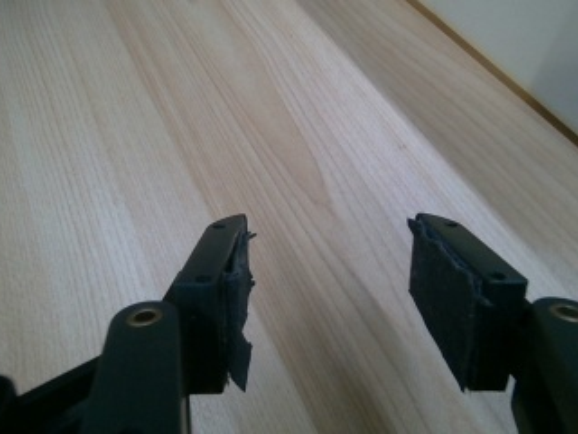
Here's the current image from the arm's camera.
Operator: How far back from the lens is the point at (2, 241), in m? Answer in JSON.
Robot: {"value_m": 0.148}
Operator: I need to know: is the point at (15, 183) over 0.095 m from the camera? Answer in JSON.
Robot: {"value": true}
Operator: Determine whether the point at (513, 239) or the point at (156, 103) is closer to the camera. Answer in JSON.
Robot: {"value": "point at (513, 239)"}
